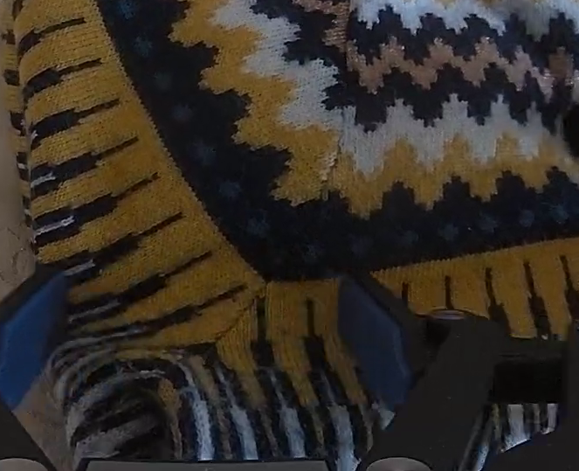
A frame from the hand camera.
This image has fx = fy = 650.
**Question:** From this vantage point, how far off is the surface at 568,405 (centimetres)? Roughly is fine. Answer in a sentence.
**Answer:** Along the camera's viewing axis, the surface at 568,405 is 8 centimetres out.

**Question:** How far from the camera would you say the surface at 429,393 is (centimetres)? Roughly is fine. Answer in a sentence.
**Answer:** The surface at 429,393 lies at roughly 8 centimetres from the camera.

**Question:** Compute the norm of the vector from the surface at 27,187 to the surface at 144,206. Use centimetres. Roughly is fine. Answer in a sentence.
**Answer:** The vector from the surface at 27,187 to the surface at 144,206 has a length of 3 centimetres.

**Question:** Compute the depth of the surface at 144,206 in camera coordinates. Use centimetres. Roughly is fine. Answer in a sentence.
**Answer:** The estimated depth of the surface at 144,206 from the camera is 16 centimetres.

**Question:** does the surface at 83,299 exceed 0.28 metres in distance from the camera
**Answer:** no

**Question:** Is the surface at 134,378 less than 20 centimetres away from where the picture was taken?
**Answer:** yes

